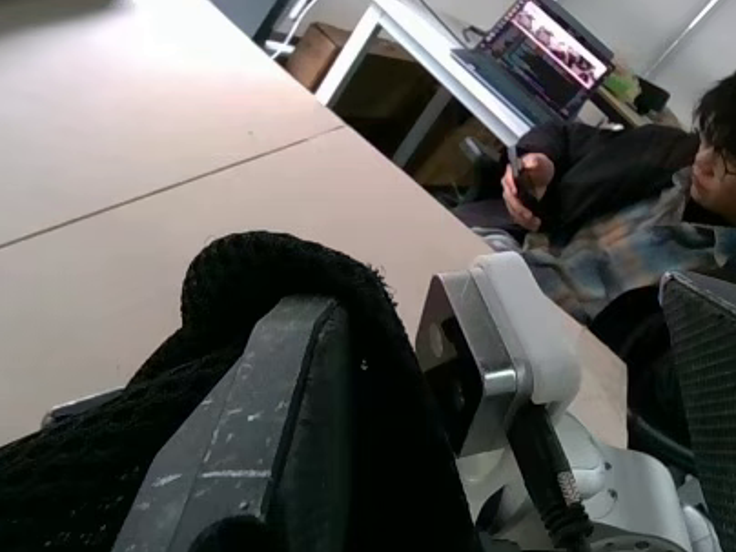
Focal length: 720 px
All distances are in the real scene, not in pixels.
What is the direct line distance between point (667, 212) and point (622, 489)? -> ~35.4 inches.
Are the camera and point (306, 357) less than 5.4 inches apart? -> Yes.
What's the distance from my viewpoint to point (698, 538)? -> ~11.4 inches.
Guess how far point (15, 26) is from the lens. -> ~19.9 inches.
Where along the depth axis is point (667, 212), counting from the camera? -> ~43.1 inches.
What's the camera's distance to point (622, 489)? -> ~11.5 inches.
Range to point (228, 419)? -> ~2.8 inches.
